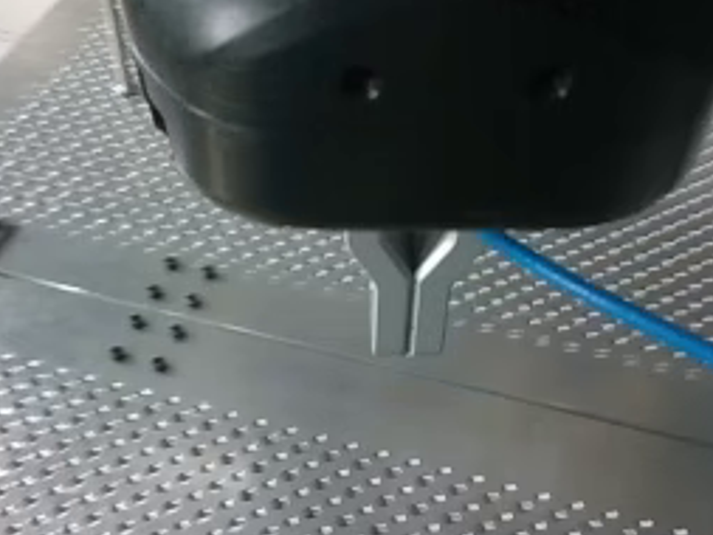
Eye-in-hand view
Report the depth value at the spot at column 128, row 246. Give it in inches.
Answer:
25.6 inches
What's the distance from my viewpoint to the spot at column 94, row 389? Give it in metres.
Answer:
0.556 metres
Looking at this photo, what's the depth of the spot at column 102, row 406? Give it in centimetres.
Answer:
54.7 centimetres
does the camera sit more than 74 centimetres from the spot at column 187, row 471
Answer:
no
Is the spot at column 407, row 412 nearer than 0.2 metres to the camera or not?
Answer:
no
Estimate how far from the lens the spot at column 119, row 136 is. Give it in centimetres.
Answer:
74.0 centimetres
